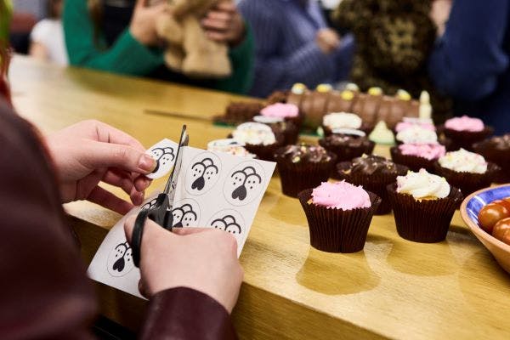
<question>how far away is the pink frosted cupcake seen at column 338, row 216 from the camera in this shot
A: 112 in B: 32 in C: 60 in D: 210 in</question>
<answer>B: 32 in</answer>
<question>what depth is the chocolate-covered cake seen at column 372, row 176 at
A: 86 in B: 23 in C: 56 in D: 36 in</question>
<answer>D: 36 in</answer>
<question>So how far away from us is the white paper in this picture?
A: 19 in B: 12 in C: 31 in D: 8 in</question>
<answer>C: 31 in</answer>
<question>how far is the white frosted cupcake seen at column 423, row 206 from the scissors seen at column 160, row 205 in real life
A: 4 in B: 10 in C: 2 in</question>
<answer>B: 10 in</answer>
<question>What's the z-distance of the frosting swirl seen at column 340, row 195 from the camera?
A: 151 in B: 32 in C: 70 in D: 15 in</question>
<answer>B: 32 in</answer>
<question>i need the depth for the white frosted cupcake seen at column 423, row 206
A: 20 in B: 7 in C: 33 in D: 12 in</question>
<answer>C: 33 in</answer>
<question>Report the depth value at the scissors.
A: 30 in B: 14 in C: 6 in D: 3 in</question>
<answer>A: 30 in</answer>
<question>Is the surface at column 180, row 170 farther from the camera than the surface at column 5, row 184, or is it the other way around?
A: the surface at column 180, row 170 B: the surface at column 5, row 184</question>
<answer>A: the surface at column 180, row 170</answer>
